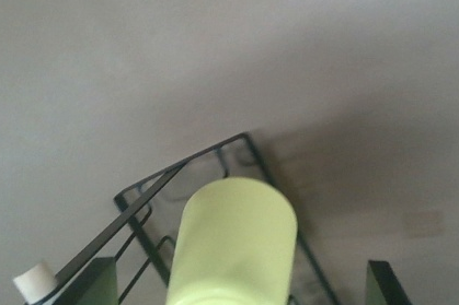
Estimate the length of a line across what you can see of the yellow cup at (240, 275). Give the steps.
True size ≈ 5.4 cm
Endpoints: (173, 264), (289, 283)
Size in the image = √((289 − 173)² + (283 − 264)²) = 118 px
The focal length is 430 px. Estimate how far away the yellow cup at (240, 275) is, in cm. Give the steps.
Distance from the camera = focal length × true size ÷ size in the image = 430 × 5.4 ÷ 118 = 19.7 cm
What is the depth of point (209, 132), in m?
0.34
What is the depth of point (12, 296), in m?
0.41
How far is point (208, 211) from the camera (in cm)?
21.2
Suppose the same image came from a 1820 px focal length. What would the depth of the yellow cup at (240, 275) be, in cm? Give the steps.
Distance from the camera = focal length × true size ÷ size in the image = 1820 × 5.4 ÷ 118 = 83.3 cm
